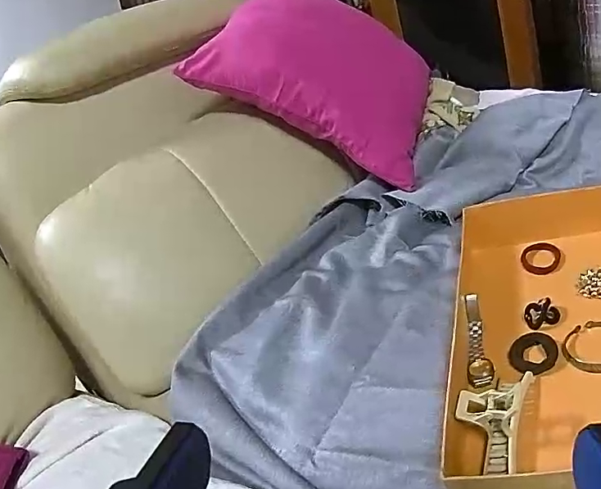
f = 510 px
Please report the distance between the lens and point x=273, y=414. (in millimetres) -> I'd say 477mm.
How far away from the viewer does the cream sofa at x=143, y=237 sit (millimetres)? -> About 639mm from the camera.
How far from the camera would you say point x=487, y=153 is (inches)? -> About 30.4in.
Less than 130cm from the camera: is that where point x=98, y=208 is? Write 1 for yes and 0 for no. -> 1
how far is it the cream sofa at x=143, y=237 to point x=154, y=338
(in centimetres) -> Around 12.9cm, point to point.
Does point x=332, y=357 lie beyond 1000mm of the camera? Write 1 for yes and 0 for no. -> 0
